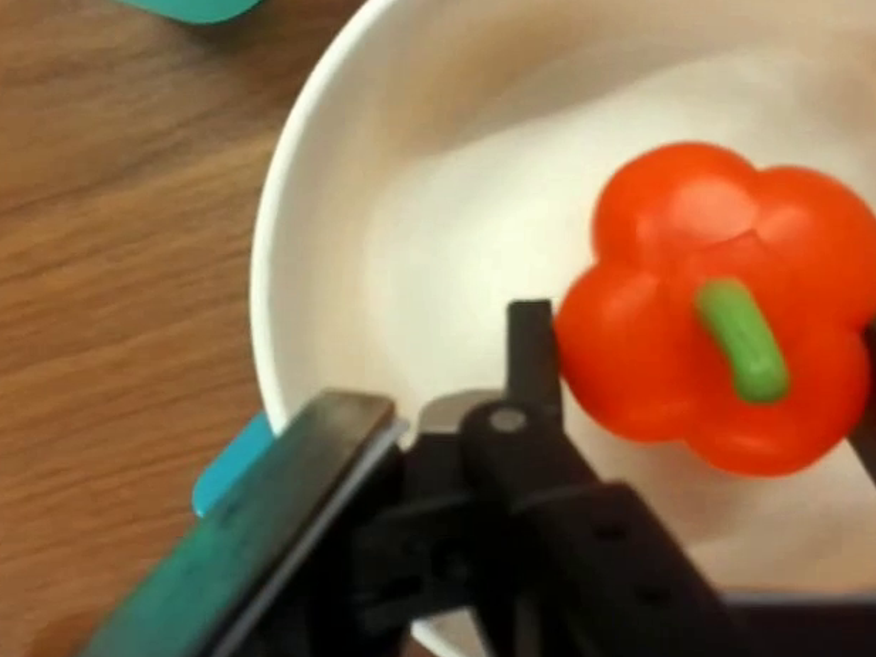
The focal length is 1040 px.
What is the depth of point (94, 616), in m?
0.232
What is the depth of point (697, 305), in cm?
14.4
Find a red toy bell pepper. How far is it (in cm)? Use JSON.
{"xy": [679, 233], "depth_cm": 14.8}
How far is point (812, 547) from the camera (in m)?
0.200
